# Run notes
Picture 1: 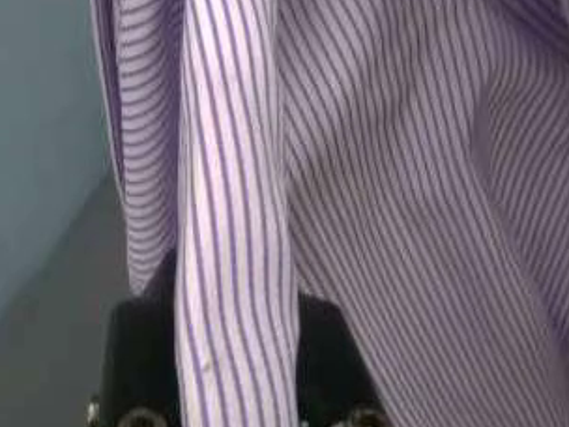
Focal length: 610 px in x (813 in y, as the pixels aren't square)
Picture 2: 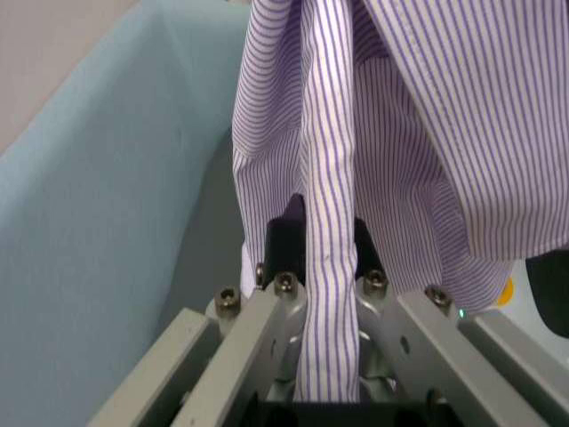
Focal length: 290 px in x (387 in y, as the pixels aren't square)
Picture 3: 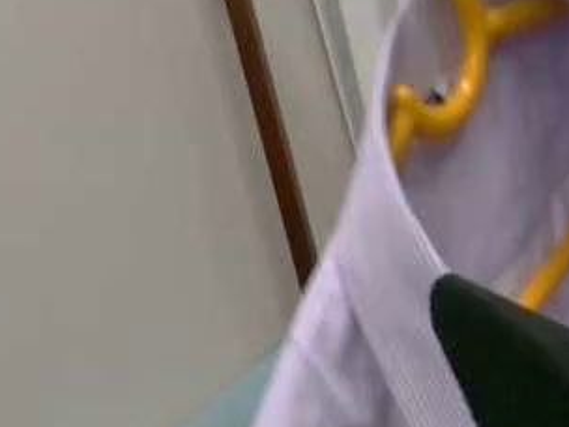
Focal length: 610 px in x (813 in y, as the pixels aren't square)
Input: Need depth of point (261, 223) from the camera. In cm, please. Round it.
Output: around 114 cm
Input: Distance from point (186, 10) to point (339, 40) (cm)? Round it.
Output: around 54 cm
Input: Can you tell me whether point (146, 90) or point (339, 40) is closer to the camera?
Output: point (146, 90)
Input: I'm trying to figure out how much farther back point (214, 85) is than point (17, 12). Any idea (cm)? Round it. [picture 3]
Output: around 32 cm
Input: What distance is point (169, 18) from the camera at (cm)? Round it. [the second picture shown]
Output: around 86 cm
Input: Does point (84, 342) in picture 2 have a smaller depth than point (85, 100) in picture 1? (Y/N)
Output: Y
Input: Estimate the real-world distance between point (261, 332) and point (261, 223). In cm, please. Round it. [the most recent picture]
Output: around 15 cm
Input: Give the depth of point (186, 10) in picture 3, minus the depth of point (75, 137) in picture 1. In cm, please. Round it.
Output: 26 cm
